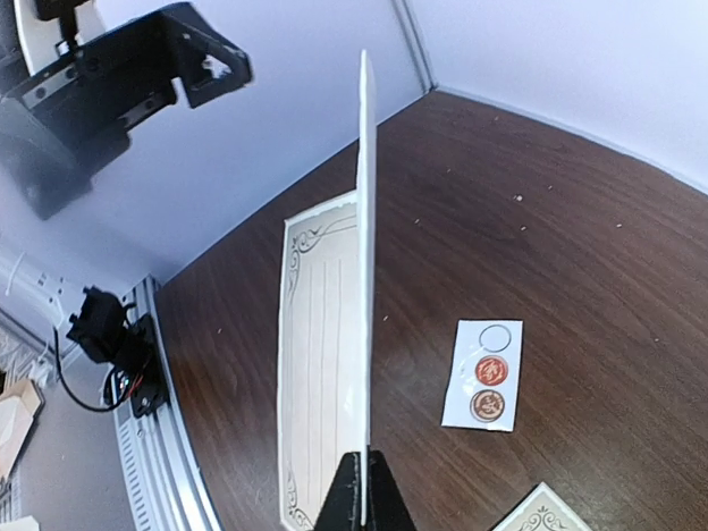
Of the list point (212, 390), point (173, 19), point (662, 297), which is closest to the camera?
point (173, 19)

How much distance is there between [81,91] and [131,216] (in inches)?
20.50

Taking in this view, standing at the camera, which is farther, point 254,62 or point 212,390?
point 254,62

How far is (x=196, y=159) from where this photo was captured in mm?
630

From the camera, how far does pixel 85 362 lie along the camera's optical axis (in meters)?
0.602

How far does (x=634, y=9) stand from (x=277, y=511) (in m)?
0.698

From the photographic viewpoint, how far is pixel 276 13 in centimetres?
56.6

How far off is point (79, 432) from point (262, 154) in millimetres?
603

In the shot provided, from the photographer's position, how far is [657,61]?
0.330 meters

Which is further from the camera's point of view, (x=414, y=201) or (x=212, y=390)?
(x=414, y=201)

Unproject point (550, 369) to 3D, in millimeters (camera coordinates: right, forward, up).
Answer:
(186, 324, -99)

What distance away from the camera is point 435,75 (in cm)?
75.9

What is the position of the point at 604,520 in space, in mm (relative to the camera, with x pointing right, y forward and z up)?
(202, 218, -207)

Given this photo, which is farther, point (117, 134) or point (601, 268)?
point (601, 268)

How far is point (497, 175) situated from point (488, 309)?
0.733ft

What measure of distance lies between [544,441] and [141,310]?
0.660 meters

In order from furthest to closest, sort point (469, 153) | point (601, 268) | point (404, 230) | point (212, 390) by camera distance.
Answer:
point (469, 153) → point (404, 230) → point (212, 390) → point (601, 268)

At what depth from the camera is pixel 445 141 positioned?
0.614 metres

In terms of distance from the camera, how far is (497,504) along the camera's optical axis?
0.872 ft

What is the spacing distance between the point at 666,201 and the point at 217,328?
63.8 centimetres

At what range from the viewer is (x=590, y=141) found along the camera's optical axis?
489 mm

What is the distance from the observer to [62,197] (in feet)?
0.489

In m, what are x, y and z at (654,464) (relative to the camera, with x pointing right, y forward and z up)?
(0.254, 0.226, -0.169)
